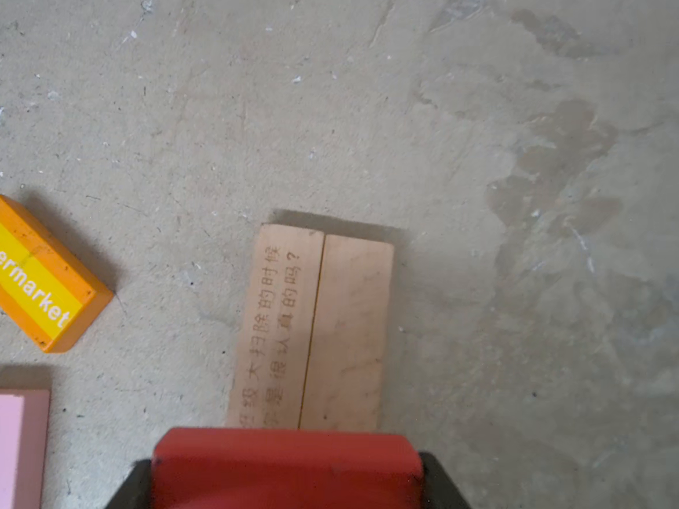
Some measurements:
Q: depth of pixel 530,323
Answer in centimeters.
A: 15.7 centimeters.
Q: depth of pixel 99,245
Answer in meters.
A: 0.147 meters.
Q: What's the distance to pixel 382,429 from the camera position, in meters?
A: 0.144 meters.
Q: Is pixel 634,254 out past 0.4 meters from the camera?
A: No.
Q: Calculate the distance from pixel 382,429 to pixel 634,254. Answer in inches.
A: 4.4 inches.
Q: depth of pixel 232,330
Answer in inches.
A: 5.7 inches.
